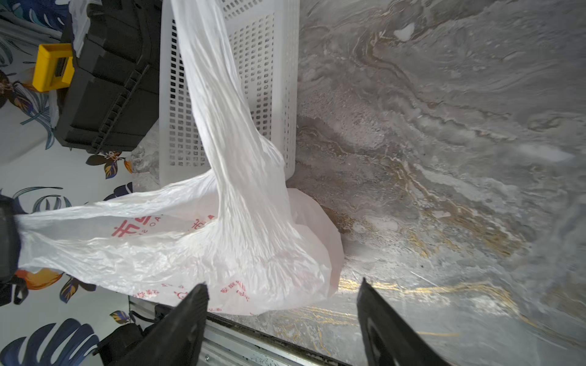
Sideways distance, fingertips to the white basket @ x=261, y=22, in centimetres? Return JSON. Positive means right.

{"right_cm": -4.4}

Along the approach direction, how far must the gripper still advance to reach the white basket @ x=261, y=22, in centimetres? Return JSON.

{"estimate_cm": 38.4}

